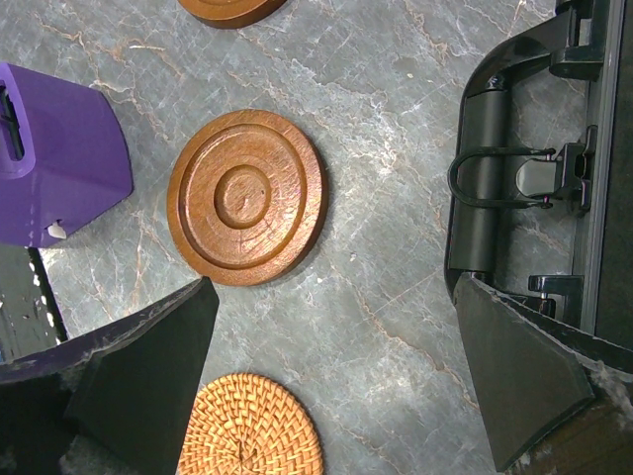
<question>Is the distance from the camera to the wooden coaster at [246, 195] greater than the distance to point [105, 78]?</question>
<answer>Nope.</answer>
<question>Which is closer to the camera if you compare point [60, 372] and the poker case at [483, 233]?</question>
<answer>point [60, 372]</answer>
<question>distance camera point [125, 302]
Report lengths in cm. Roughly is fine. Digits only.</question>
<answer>31</answer>
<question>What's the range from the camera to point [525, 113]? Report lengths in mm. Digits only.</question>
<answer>217</answer>
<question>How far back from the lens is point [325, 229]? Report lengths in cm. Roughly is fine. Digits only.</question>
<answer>25</answer>
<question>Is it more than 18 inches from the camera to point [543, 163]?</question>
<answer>Nope.</answer>
